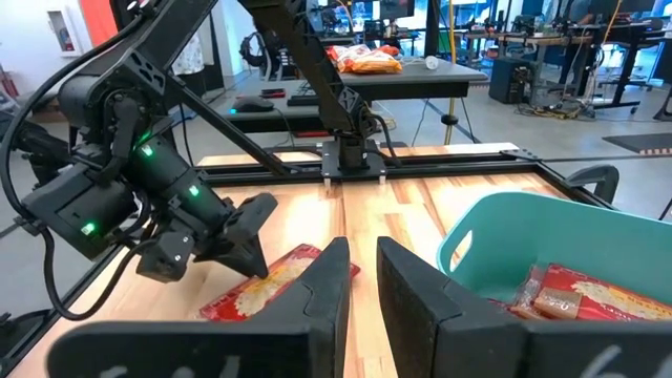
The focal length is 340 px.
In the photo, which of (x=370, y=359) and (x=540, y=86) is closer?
(x=370, y=359)

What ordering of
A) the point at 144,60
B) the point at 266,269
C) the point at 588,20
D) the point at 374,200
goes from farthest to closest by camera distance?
the point at 588,20 > the point at 374,200 > the point at 266,269 > the point at 144,60

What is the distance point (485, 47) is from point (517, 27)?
1.761 feet

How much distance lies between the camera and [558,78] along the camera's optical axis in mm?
4366

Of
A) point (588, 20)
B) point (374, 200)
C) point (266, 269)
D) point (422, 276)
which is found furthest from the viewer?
point (588, 20)

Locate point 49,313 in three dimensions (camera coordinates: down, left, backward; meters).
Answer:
(0.137, 0.318, -0.377)

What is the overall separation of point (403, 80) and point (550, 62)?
178.21 inches

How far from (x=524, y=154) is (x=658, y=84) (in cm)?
485.5

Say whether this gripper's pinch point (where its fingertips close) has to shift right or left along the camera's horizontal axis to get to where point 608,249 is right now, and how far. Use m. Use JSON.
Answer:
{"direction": "right", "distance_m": 0.244}

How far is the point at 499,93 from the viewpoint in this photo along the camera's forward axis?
14.901 feet

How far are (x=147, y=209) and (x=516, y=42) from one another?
514.4cm

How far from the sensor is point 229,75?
552.5 cm

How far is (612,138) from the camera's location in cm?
311.6

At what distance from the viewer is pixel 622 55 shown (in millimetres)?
3881

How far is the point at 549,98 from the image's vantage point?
164.71 inches

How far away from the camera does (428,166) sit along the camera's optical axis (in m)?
0.677

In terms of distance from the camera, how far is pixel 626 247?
0.991ft

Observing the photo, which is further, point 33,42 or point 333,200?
point 33,42

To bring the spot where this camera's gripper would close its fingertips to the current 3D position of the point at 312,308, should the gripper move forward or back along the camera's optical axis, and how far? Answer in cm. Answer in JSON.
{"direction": "back", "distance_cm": 4.7}

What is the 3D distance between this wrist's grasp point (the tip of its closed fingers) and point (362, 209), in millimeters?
458

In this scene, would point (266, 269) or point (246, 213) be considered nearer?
point (246, 213)

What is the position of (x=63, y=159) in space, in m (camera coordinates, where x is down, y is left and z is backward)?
(-0.059, 0.500, -0.623)

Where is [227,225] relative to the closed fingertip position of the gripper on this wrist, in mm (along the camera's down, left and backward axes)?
(15, 116, -228)

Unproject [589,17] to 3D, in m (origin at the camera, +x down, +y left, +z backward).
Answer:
(-1.876, -2.766, -3.624)

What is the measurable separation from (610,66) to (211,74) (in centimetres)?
542.8

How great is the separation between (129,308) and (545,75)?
526.9cm

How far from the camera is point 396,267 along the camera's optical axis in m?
0.081
